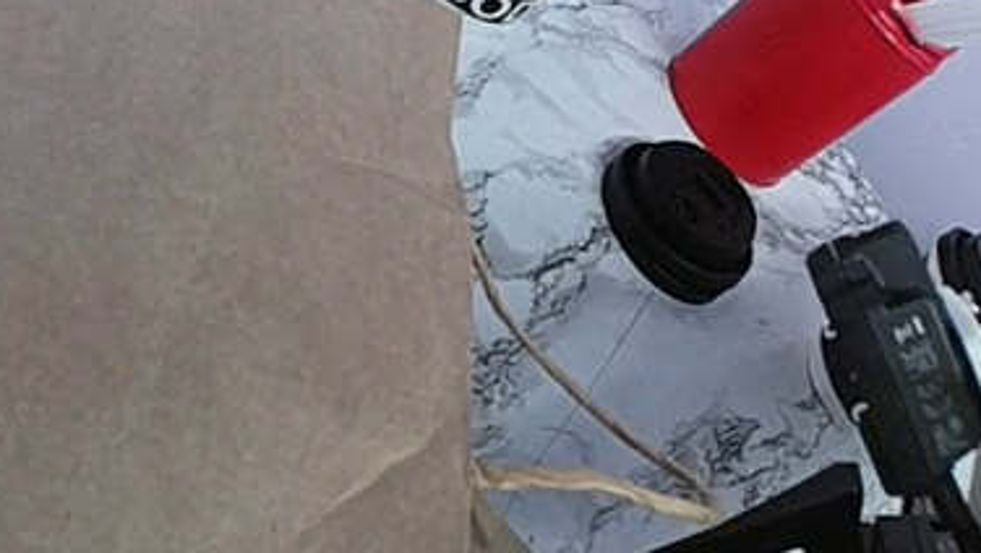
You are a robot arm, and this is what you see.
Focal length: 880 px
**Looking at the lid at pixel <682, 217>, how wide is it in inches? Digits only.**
3.5

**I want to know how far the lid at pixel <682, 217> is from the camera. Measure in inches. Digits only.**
16.1

